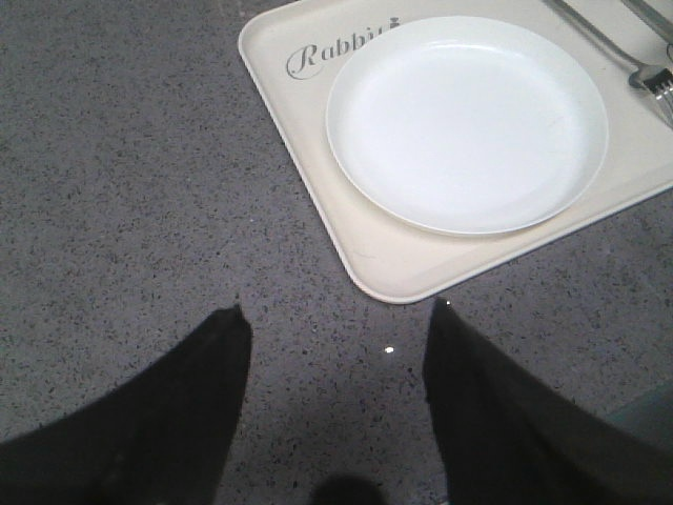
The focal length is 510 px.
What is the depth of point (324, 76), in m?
0.393
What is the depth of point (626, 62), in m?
0.383
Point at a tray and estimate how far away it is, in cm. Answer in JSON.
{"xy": [296, 46], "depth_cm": 41.0}
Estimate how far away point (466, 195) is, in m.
0.335
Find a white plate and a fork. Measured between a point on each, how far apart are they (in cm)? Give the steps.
White plate: pixel (468, 125), depth: about 36.1 cm
Fork: pixel (653, 78), depth: about 37.0 cm
Difference in the image plane: about 13.8 cm
Depth difference = 37.0 - 36.1 = 0.9 cm
Distance = sqrt(difference in the image plane^2 + depth difference^2) = sqrt(13.8^2 + 0.9^2) = 13.8 cm
